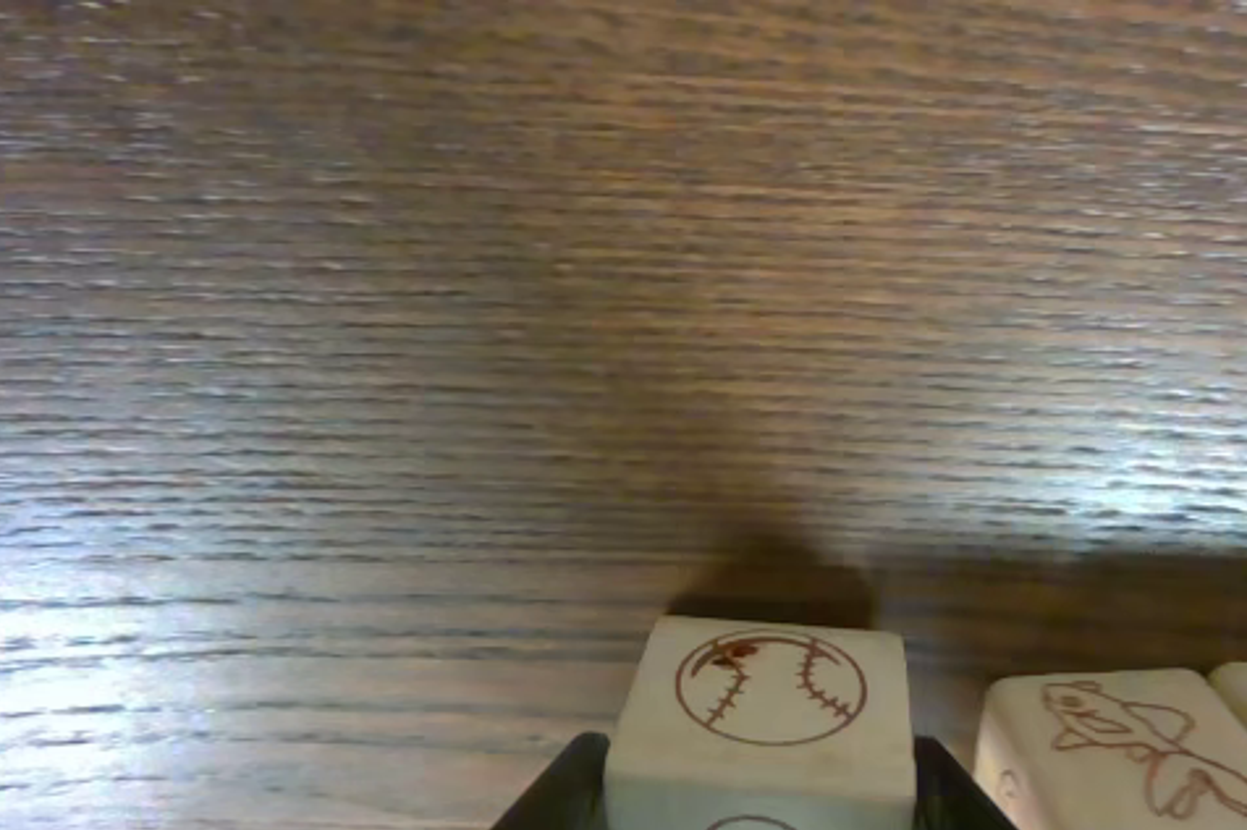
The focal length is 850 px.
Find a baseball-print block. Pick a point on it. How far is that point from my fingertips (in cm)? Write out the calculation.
Where the fingertips would meet: pixel (750, 781), depth: about 9.5 cm
Baseball-print block: pixel (763, 771), depth: about 8.0 cm
Forward = object depth - fingertip depth = 8.0 - 9.5 = -1.5 cm
Right of the fingertips: about 0.1 cm
Down from the fingertips: about -0.6 cm
Distance = sqrt(forward^2 + right^2 + down^2) = sqrt((-1.5)^2 + 0.1^2 + (-0.6)^2) = 1.6 cm
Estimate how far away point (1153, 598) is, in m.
0.112
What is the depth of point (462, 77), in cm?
8.2
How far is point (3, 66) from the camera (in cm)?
8.0
